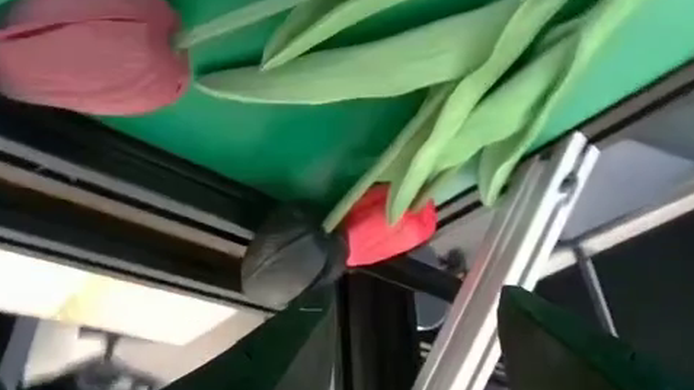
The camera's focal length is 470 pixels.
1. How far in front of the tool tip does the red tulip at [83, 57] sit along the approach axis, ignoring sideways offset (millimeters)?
about 20 millimeters
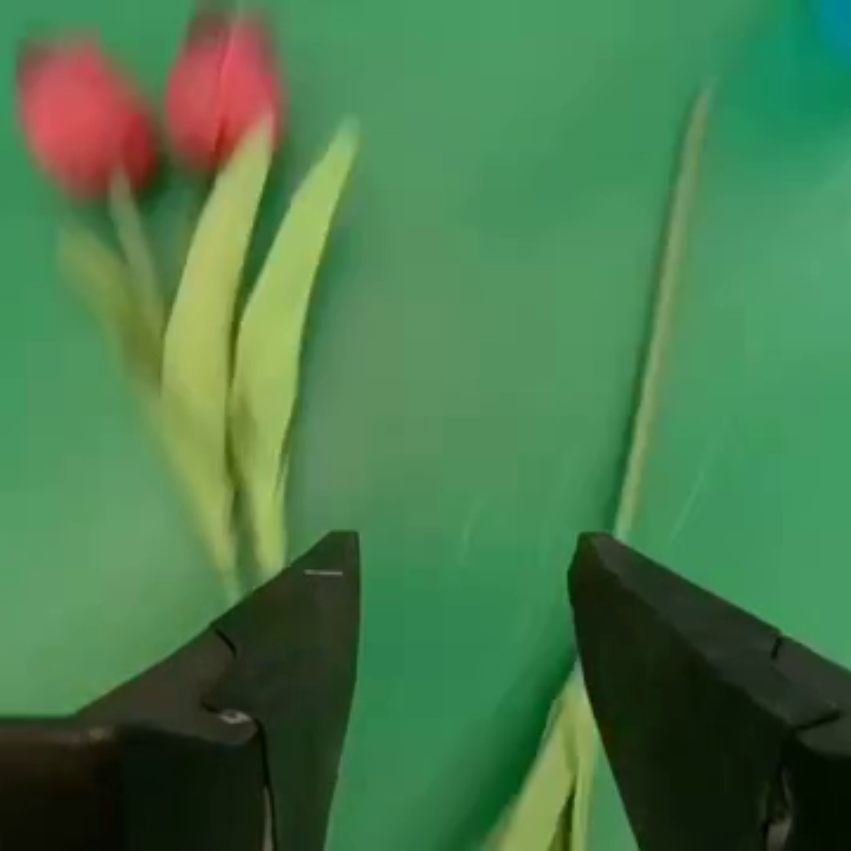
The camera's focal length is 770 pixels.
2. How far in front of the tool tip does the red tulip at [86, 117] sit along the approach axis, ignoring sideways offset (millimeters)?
about 119 millimeters
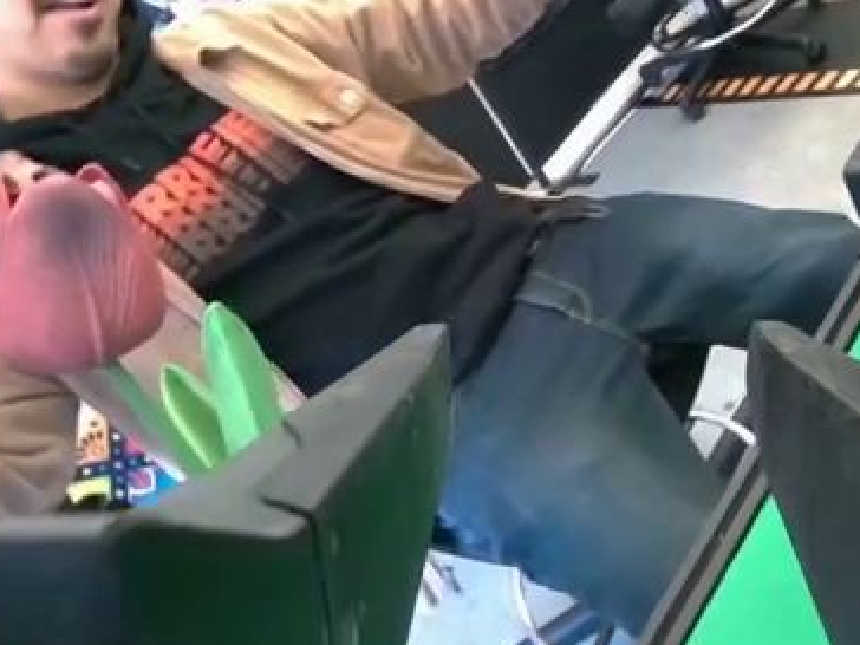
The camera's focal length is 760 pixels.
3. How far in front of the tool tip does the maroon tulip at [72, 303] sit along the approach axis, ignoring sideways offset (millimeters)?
about 51 millimeters
